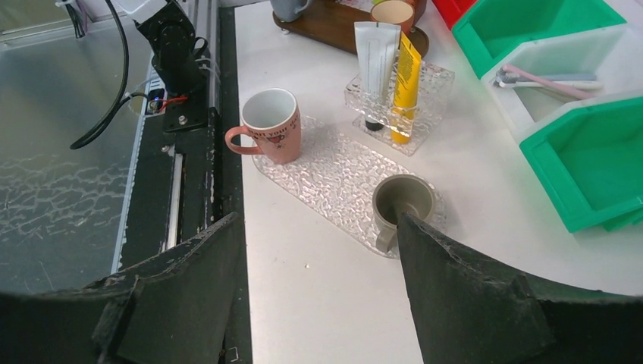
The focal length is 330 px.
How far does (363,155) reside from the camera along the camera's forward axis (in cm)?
45.2

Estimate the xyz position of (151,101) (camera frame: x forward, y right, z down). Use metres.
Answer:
(0.558, -0.297, -0.138)

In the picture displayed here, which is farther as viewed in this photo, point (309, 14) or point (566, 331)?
point (309, 14)

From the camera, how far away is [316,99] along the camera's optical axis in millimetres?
520

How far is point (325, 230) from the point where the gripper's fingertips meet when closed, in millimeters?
255

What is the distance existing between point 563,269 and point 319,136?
33.5cm

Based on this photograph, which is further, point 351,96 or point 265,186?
point 265,186

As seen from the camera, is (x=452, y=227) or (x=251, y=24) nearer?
(x=452, y=227)

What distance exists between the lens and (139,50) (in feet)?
2.121

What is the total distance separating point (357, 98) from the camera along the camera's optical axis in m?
0.416

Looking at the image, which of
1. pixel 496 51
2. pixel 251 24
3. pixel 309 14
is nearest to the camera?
pixel 496 51

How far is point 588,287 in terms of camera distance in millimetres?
335

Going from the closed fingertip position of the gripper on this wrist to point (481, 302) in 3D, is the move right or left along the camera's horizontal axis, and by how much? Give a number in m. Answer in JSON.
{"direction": "right", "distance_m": 0.036}

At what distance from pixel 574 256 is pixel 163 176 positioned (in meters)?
0.524

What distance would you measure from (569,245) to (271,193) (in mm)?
356

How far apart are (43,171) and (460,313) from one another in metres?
0.631

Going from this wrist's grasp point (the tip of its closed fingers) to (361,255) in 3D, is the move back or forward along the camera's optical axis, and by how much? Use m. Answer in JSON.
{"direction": "forward", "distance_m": 0.230}

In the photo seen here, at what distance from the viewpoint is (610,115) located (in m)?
0.365

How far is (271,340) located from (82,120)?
500 millimetres

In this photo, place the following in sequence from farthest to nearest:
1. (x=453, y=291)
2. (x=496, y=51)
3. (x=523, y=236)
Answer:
(x=496, y=51), (x=523, y=236), (x=453, y=291)

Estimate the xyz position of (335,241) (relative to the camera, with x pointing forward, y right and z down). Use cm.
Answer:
(39.2, 1.4, 7.1)

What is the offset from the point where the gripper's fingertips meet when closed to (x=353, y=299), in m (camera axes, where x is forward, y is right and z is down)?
(0.205, 0.034, 0.111)

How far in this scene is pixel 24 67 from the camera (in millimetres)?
660

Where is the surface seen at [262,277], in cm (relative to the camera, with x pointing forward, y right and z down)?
(37.9, -7.1, 11.1)

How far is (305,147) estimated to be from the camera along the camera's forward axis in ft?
1.546

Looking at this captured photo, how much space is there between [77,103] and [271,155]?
0.418m

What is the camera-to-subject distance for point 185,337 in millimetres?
84
